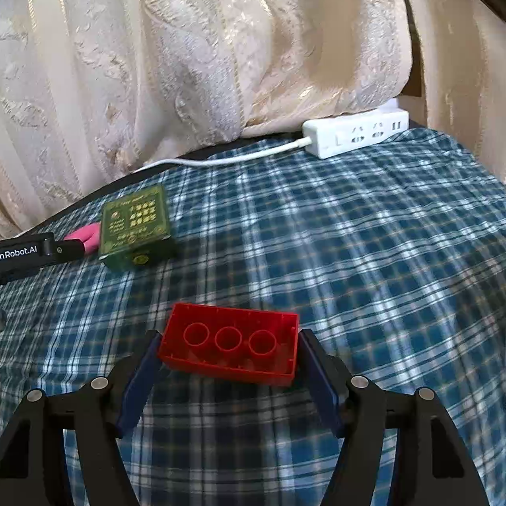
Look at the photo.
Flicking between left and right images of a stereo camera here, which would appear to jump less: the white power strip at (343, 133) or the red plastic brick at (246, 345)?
the white power strip

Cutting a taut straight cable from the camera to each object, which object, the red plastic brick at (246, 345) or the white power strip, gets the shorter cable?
the red plastic brick

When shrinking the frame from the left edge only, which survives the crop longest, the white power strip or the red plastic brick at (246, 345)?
the white power strip

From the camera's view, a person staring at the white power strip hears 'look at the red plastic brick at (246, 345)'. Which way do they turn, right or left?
left

